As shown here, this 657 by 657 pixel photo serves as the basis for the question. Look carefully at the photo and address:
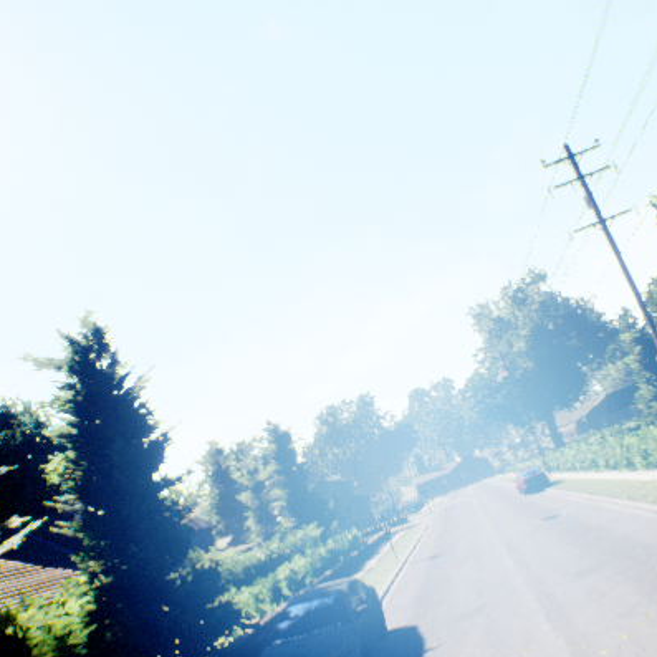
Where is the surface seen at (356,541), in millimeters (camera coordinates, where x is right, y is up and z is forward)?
(1952, -14166, 33632)

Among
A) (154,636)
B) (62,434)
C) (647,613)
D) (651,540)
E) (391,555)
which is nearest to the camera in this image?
(647,613)

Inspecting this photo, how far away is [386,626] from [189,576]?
244 inches

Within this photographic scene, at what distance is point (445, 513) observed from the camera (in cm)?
4601

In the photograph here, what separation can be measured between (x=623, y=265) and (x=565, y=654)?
522 inches

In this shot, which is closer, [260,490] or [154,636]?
[154,636]

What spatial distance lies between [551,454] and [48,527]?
135ft

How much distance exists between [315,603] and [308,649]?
4.96 ft

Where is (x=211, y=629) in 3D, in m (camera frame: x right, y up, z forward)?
(-3.14, -8.30, 14.31)

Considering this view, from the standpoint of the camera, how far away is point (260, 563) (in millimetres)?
29459

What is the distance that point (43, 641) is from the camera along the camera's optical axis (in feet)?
28.7

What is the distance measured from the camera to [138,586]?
13.6 meters

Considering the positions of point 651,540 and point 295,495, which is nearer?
point 651,540

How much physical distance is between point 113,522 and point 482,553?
11.9m

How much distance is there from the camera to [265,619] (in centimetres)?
1617

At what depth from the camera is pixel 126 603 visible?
14341 millimetres

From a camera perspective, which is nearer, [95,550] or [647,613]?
[647,613]

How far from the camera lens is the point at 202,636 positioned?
558 inches

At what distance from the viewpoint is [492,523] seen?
2529cm

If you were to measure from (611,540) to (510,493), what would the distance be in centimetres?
3079

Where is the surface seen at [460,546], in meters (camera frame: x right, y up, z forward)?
(5.74, -9.48, 21.38)

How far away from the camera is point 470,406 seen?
72.3 metres

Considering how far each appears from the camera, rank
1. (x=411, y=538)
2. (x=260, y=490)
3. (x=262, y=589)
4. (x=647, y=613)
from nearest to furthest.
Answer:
1. (x=647, y=613)
2. (x=262, y=589)
3. (x=411, y=538)
4. (x=260, y=490)
